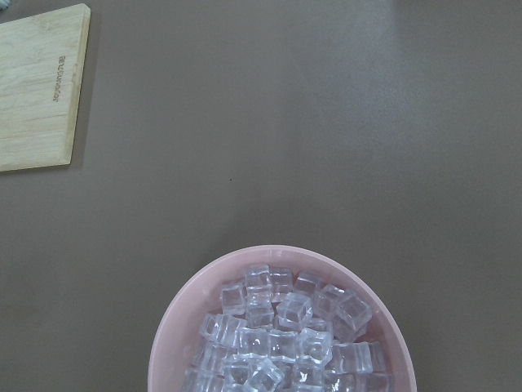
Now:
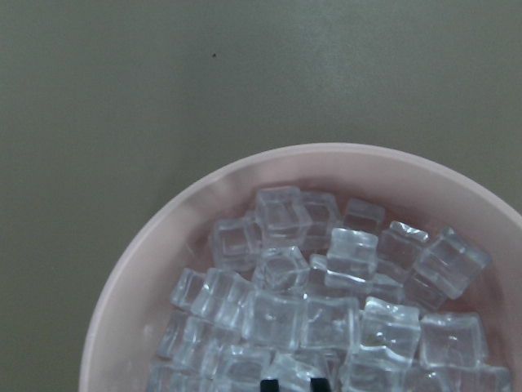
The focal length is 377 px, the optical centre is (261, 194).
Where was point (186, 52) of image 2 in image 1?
[214, 177]
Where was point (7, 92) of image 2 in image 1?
[111, 205]
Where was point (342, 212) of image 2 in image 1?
[295, 280]
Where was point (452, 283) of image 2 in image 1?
[353, 322]
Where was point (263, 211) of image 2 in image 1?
[248, 280]
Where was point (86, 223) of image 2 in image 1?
[155, 286]
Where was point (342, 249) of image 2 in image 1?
[293, 301]
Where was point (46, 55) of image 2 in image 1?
[133, 182]
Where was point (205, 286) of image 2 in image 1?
[216, 324]
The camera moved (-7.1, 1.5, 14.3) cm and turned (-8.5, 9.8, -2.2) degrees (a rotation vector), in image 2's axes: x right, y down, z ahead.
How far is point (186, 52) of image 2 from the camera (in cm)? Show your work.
Same point in image 1: (214, 177)
Lens distortion: small
With the camera's turn undone = (214, 177) rotated by (8.5, -9.8, 2.2) degrees = (147, 115)
Parallax in y = 115 - 52 = 63 px
Pixels from centre = 115 - 194 = -79 px
Depth = (focal length × move down - pixels from centre × move ahead) / parallax = (377 × 1.5 - (-79) × 14.3) / 63 = (565.5 - (-1129.7)) / 63 = 1695.2 / 63 = 26.9 cm
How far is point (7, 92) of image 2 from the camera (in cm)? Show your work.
Same point in image 1: (111, 205)
Lens distortion: small
With the camera's turn undone = (111, 205) rotated by (8.5, -9.8, 2.2) degrees = (29, 139)
Parallax in y = 139 - 92 = 47 px
Pixels from centre = 139 - 194 = -55 px
Depth = (focal length × move down - pixels from centre × move ahead) / parallax = (377 × 1.5 - (-55) × 14.3) / 47 = (565.5 - (-786.5)) / 47 = 1352 / 47 = 28.8 cm
